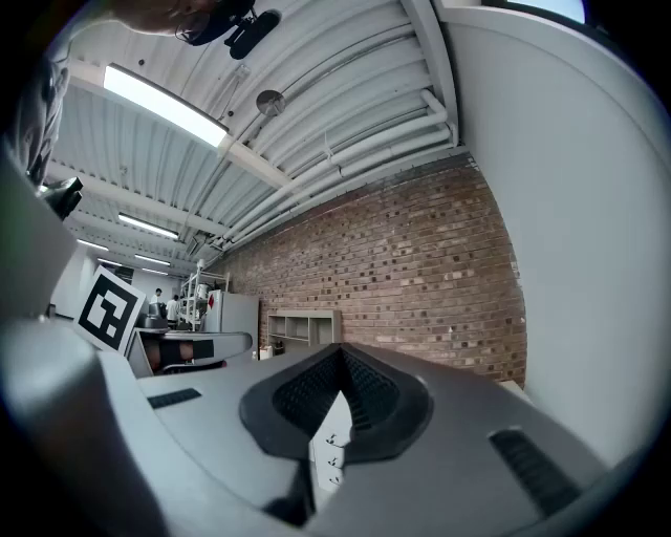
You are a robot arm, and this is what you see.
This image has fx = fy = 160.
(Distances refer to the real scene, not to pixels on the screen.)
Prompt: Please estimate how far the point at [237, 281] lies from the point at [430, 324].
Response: 9.5 ft

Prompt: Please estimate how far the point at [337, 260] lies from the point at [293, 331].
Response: 2.7 ft

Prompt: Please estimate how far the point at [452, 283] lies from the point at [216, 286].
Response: 9.7 ft

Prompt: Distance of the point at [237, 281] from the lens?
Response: 8.3 ft

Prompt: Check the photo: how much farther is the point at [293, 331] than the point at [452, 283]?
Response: 1.8 ft

